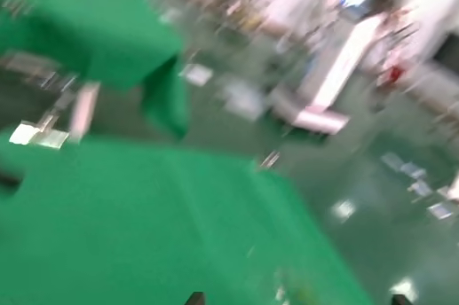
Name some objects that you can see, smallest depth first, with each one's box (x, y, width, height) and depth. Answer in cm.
- white paper sheet: [181, 64, 32, 23]; 320.1 cm
- white paper sheet: [428, 203, 25, 17]; 328.1 cm

